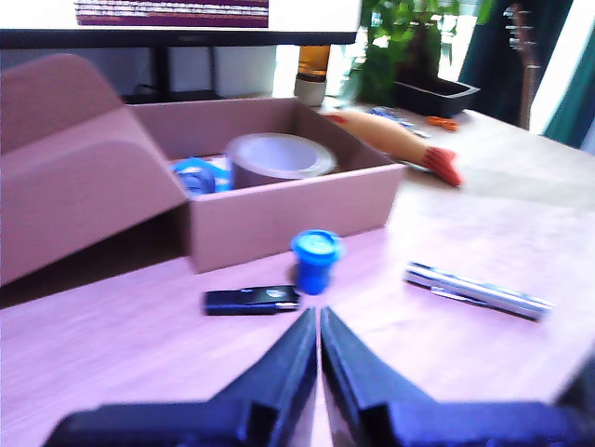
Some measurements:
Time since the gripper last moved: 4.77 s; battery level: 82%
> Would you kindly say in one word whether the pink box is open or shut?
Open
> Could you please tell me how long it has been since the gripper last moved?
It has been 4.77 s since the gripper last moved.
> From the camera's point of view, which is nearer: the spot at pixel <296, 419> or the box @ <289, 209>? Reply in plain English.
The spot at pixel <296, 419> is closer.
> Depth of the spot at pixel <115, 218> from the viewer? Reply in plain English.
Around 27.7 cm.
> which is deeper the spot at pixel <147, 254> or the spot at pixel <337, 345>
Reply in plain English.
The more distant is the spot at pixel <147, 254>.
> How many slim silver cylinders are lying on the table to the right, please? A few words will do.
Just one
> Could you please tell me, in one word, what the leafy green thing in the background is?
Plant
